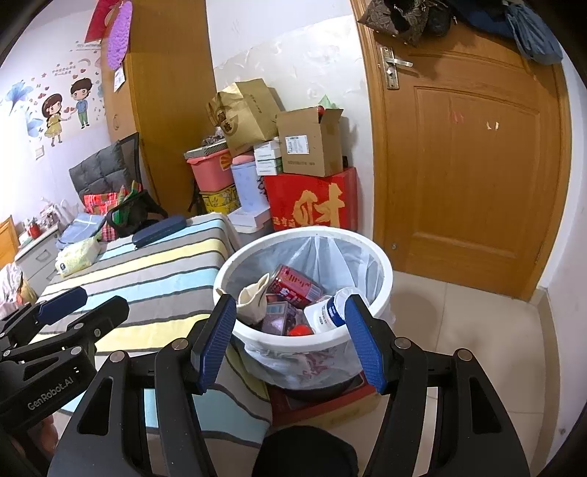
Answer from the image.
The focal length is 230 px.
Identify whichever of the surface at [100, 179] and the surface at [372, 69] lies farther from the camera. Reply in plain English.
The surface at [100, 179] is the more distant one.
Which has the larger distance to the camera, the surface at [258, 243] or the surface at [177, 90]? Reply in plain English.
The surface at [177, 90] is more distant.
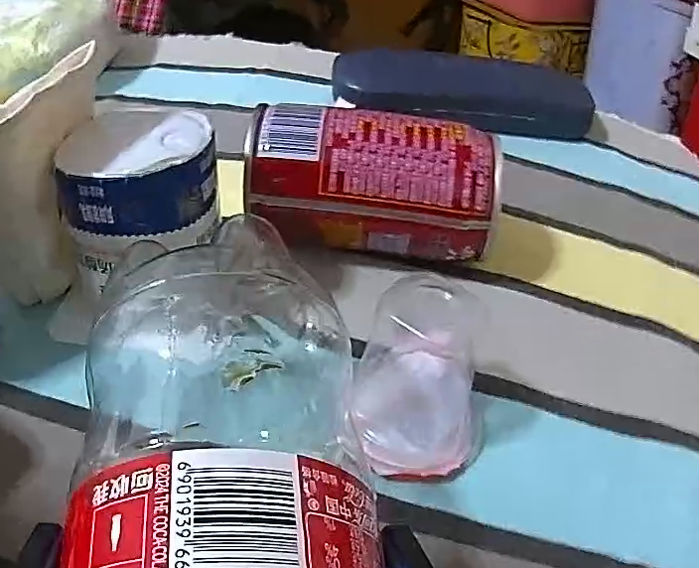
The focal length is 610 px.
Identify whichever of the surface at [563, 124] and the surface at [578, 18] lies farther from the camera. Reply in plain English.
The surface at [578, 18] is the more distant one.
Which has the larger distance to the camera, the surface at [656, 389] or the surface at [16, 38]? Reply in plain English.
The surface at [16, 38] is more distant.
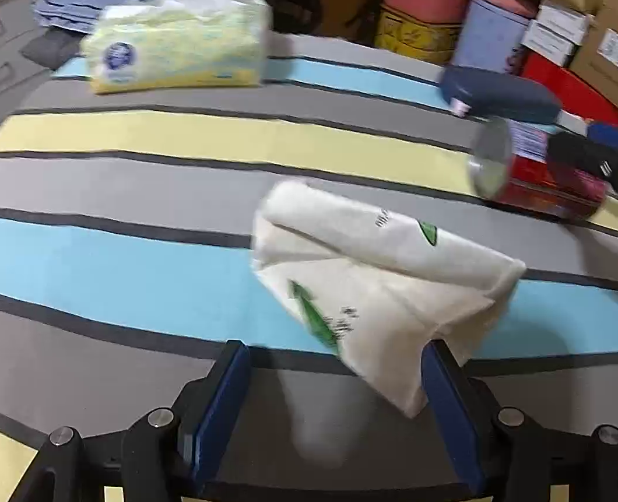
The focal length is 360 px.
Identify whichever of the surface at [196, 73] and the surface at [448, 62] lies farther from the camera. Reply in plain English.
The surface at [448, 62] is the more distant one.
Which has the larger distance to the camera, the surface at [168, 426] or the surface at [344, 375]? Reply in plain English.
The surface at [344, 375] is more distant.
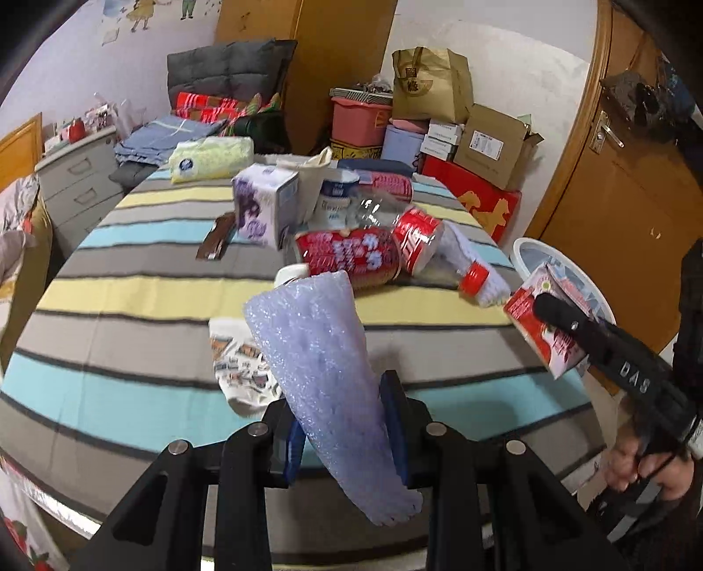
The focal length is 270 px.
Identify whichever of the surface at [356, 253] and the surface at [261, 447] lies farther from the camera. Reply in plain English.
The surface at [356, 253] is the more distant one.
Which has the larger distance to the camera, the surface at [485, 376] or the surface at [447, 90]? Reply in plain English.
The surface at [447, 90] is more distant.
